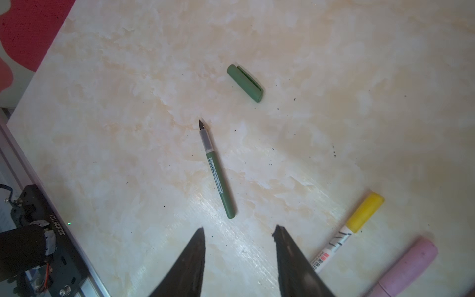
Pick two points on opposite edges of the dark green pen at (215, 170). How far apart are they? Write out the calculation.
Physical span ≈ 12.3 cm
Endpoints: (199, 121), (232, 217)
Apparent span = √((232 − 199)² + (217 − 121)²) = 102 px
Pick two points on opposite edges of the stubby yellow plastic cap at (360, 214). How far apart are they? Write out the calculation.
Physical span ≈ 4.2 cm
Endpoints: (348, 228), (379, 195)
Apparent span = √((379 − 348)² + (228 − 195)²) = 45 px
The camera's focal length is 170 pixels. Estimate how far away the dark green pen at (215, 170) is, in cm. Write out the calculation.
Depth = focal length × physical span / apparent span = 170 × 12.3 / 102 = 20.5 cm
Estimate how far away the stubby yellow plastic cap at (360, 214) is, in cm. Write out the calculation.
Depth = focal length × physical span / apparent span = 170 × 4.2 / 45 = 15.9 cm
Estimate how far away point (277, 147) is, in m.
0.199
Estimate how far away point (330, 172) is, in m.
0.182
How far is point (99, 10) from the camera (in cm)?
30.0
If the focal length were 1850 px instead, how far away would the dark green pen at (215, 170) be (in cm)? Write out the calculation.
Depth = focal length × physical span / apparent span = 1850 × 12.3 / 102 = 223.1 cm
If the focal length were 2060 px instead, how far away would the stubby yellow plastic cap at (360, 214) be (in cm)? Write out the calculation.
Depth = focal length × physical span / apparent span = 2060 × 4.2 / 45 = 192.3 cm
